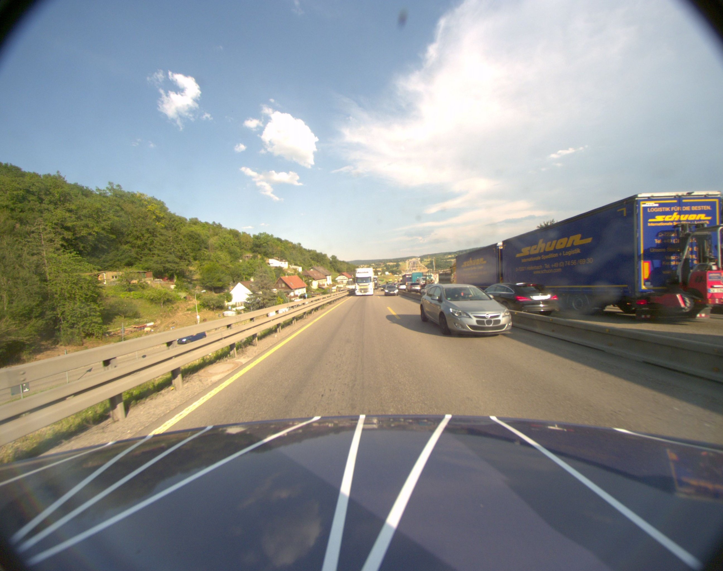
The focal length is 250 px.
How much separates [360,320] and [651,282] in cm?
990

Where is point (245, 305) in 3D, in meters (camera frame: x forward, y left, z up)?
(66.70, 30.82, -4.39)

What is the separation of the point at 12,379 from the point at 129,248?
2060 inches

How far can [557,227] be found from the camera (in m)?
11.2

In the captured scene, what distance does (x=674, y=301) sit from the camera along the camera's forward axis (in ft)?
23.4

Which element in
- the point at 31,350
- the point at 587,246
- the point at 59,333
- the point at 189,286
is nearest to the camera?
the point at 587,246

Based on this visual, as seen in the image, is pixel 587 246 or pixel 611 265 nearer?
pixel 611 265

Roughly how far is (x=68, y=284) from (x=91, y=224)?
3246cm

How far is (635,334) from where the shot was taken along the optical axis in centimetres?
709

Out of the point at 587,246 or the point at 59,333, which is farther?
the point at 59,333

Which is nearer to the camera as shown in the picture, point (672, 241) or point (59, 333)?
point (672, 241)

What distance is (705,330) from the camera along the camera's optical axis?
7.34m

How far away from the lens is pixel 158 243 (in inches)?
2417

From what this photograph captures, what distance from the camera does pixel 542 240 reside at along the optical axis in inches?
482

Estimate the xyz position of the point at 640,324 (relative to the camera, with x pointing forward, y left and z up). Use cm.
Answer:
(810, -887, -114)

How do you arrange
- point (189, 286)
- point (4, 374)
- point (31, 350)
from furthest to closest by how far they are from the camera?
point (189, 286), point (31, 350), point (4, 374)

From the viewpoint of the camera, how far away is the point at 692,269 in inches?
309

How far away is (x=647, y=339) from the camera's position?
6501 mm

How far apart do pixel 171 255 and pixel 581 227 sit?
76369mm

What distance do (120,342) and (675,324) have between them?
51370 mm

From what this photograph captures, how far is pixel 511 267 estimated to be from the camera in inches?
588

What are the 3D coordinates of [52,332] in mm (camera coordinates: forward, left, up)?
(33055, 40416, -5770)

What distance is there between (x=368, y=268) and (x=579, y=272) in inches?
1192
